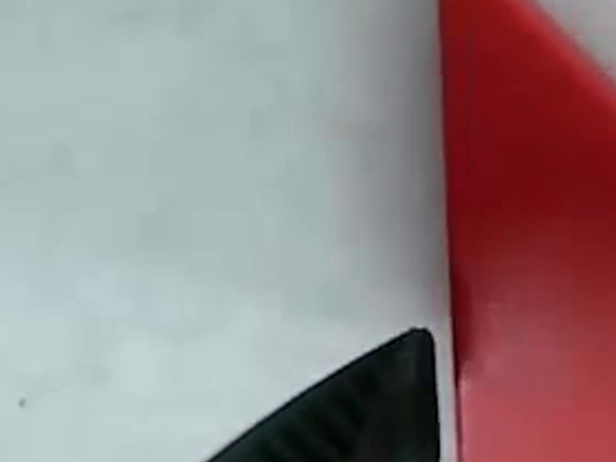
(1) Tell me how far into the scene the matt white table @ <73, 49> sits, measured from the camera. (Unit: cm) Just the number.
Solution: 12.3
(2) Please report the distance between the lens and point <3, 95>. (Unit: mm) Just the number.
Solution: 128
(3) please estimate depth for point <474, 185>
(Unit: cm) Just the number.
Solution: 11.3
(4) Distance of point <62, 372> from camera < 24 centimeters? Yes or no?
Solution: Yes
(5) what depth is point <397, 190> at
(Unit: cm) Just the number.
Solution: 12.0
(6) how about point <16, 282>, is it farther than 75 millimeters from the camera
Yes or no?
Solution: Yes
